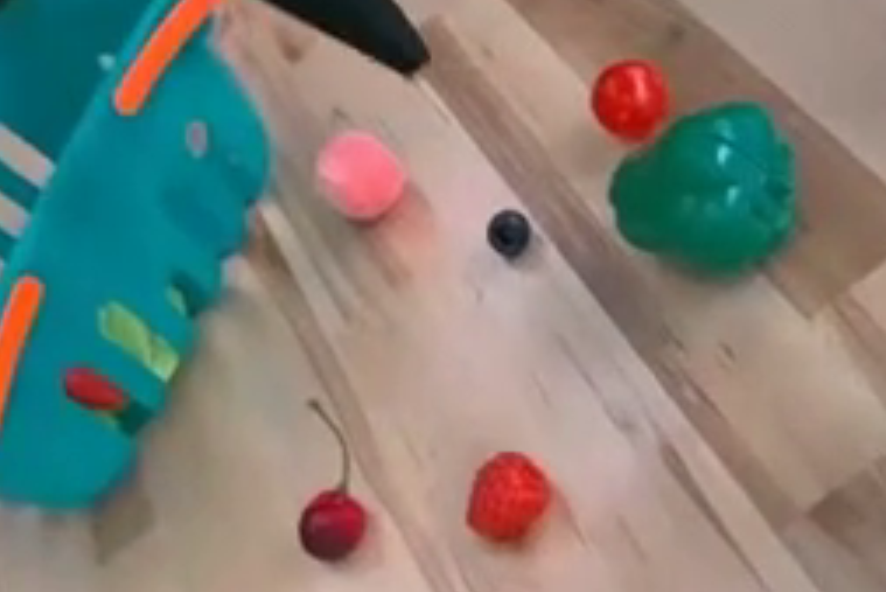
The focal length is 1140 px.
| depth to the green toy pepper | 13 inches |
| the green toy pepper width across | 2 inches |
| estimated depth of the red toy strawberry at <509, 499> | 14 inches |
